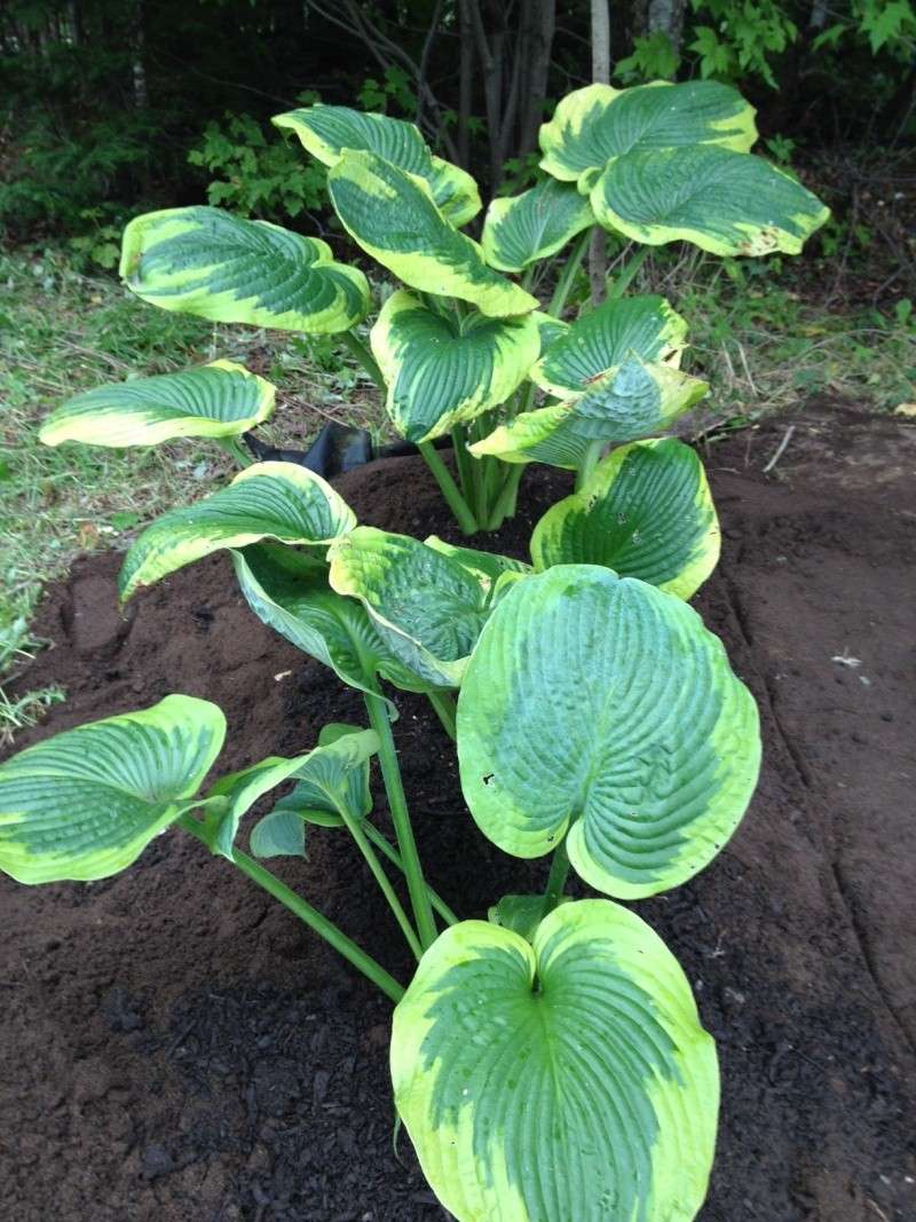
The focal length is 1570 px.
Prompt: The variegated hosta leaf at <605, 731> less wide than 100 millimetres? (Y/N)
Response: N

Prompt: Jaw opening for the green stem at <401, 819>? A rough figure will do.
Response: 13 millimetres

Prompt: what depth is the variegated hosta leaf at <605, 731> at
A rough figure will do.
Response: 1066 millimetres

